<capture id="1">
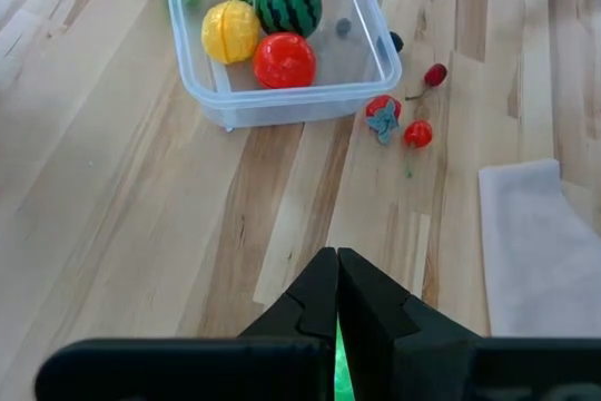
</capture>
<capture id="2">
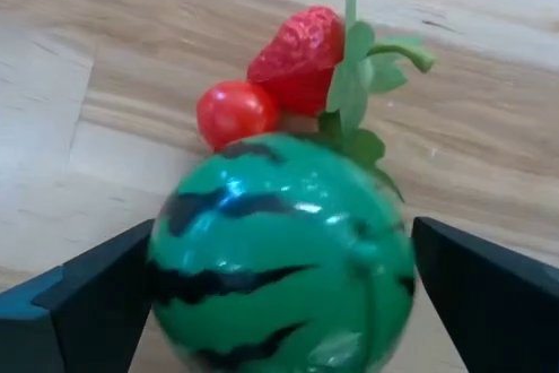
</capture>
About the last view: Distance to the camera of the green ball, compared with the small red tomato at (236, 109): closer.
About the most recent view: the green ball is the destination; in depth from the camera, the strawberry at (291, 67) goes closer
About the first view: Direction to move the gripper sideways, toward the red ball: left.
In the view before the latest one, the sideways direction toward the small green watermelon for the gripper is left.
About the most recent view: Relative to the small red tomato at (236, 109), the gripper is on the right.
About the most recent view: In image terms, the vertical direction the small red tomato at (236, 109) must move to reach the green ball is down.
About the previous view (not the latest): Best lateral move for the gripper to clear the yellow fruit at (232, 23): right.
